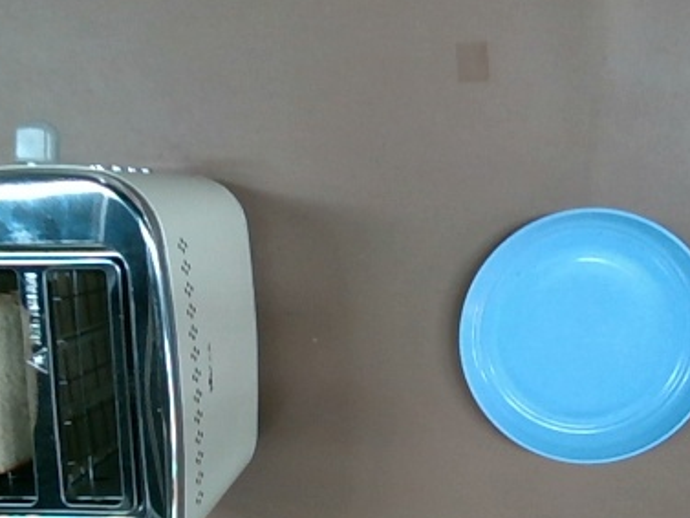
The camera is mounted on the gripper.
Depth of the spot at [689, 180] from the viewer? Roughly is fine.
520 mm.
What's the depth to the spot at [442, 399]? Roughly is fine.
565 mm.
Is it the spot at [134, 334] or the spot at [480, 37] that's farther from the camera?
The spot at [480, 37].
